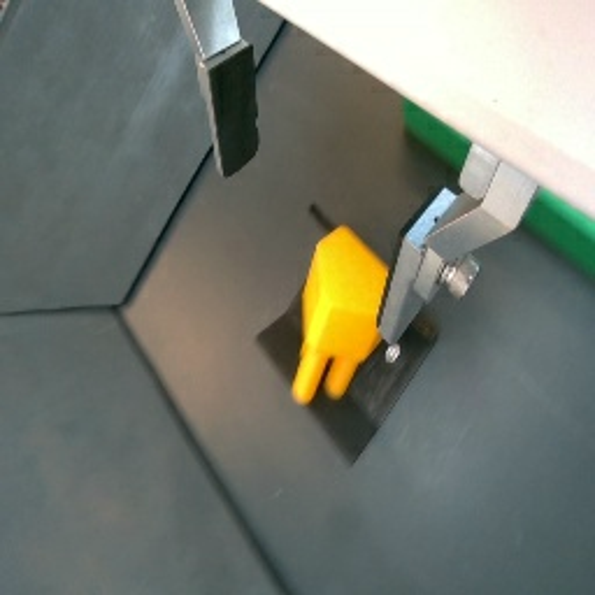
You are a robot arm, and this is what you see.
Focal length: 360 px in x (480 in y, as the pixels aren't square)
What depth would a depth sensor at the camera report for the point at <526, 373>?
28.8 cm.
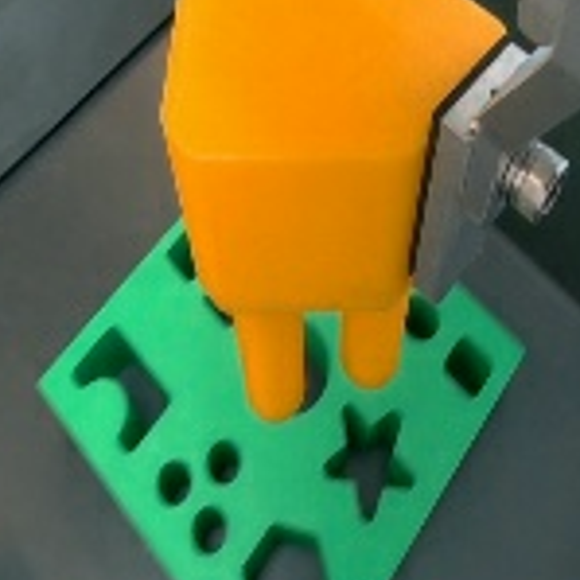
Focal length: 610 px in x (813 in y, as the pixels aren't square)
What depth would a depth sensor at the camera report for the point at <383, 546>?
36.3 cm.
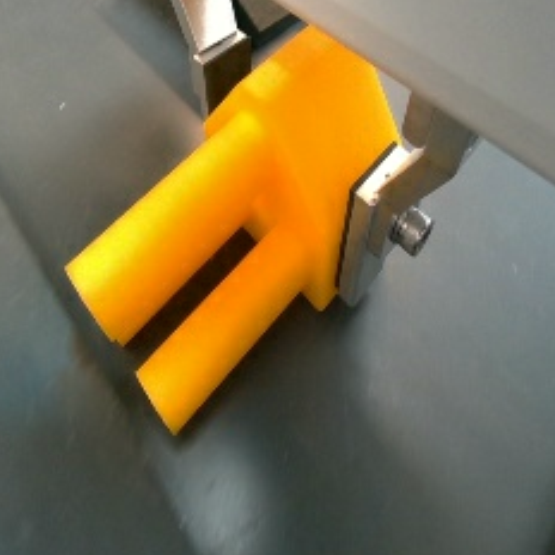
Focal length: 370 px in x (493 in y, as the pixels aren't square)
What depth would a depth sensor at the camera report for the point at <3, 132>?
18.1 cm.
